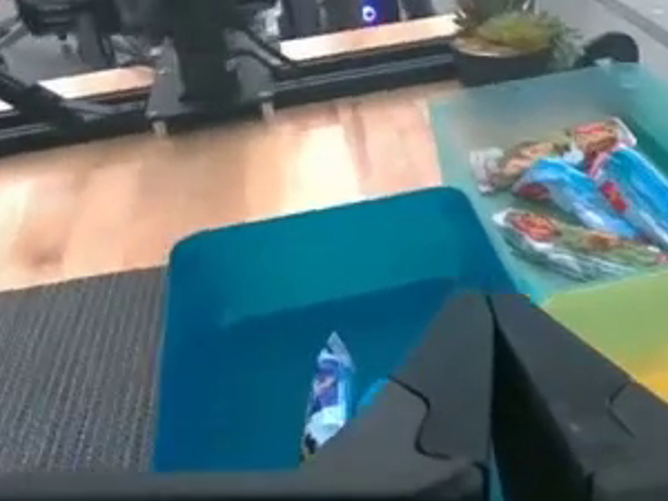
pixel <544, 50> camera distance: 0.64 meters
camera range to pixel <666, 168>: 0.54 meters
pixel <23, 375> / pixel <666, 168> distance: 0.48 meters
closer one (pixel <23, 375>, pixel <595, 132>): pixel <23, 375>
